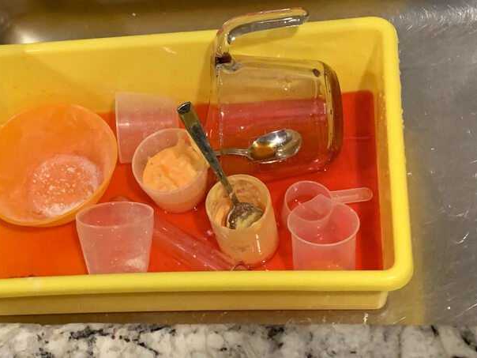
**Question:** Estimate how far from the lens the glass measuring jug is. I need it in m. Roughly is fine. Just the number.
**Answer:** 0.67

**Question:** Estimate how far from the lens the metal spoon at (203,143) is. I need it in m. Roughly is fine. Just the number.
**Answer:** 0.62

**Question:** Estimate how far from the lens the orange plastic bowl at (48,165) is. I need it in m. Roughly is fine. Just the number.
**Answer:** 0.72

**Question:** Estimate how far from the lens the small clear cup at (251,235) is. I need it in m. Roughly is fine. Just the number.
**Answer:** 0.62

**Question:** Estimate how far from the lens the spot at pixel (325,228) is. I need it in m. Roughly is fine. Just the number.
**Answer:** 0.65

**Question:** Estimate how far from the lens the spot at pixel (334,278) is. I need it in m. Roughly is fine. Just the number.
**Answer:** 0.56

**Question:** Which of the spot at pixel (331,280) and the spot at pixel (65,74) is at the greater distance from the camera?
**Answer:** spot at pixel (65,74)

